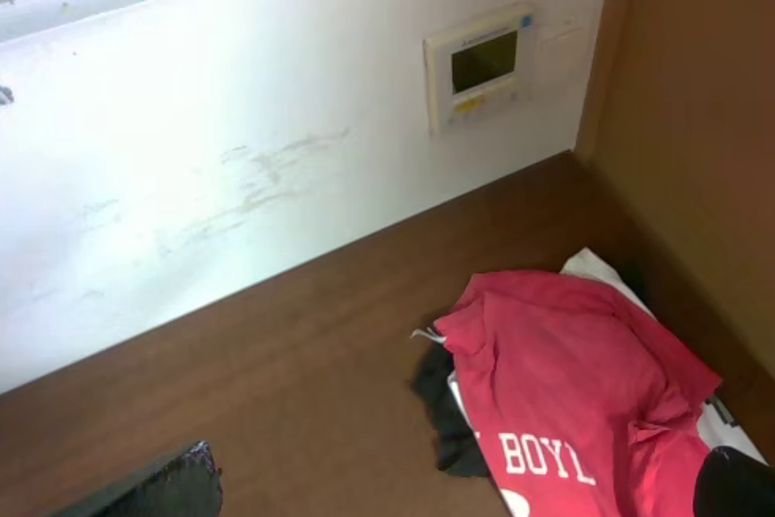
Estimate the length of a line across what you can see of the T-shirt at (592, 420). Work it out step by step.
Real size ≈ 23.7 cm
Edges: (470, 420), (695, 420)
Size in the image = 695 - 470 = 225 px
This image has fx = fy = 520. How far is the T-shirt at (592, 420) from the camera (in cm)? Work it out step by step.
Depth = focal length × real size / size in the image = 520 × 23.7 / 225 = 54.8 cm
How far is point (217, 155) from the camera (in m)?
0.49
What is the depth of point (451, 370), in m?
0.59
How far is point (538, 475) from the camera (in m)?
0.52
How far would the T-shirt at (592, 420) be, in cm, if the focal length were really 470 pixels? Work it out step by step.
Depth = focal length × real size / size in the image = 470 × 23.7 / 225 = 49.5 cm
